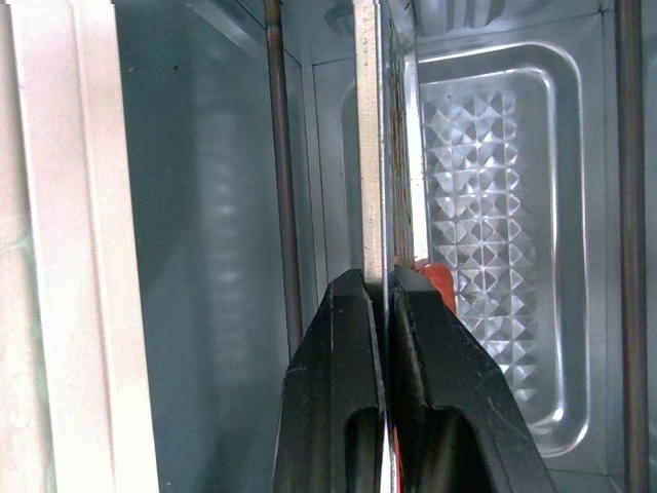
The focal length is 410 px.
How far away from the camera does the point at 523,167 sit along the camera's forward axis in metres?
0.314

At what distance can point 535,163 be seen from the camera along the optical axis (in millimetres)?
312

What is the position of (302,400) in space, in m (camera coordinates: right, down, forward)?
(-0.003, 0.023, 0.061)

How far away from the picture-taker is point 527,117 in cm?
31.2

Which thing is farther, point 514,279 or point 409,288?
point 514,279

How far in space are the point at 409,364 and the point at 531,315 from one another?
0.298 m

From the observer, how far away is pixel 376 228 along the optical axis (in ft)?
0.262

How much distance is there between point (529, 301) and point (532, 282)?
0.049ft

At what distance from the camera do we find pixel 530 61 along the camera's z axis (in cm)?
30.5

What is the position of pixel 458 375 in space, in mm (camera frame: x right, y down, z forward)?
(21, 20, 62)

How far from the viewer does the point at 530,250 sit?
0.316m

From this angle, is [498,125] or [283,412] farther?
[498,125]

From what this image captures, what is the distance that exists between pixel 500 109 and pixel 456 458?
0.316 meters

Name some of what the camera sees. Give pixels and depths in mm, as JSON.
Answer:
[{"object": "sausage tray", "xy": [493, 205], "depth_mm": 321}]

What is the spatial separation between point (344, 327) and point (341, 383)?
1.2 cm

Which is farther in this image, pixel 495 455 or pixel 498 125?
pixel 498 125

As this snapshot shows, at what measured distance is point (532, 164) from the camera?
31.2 cm

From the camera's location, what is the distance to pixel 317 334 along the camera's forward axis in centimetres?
7.1
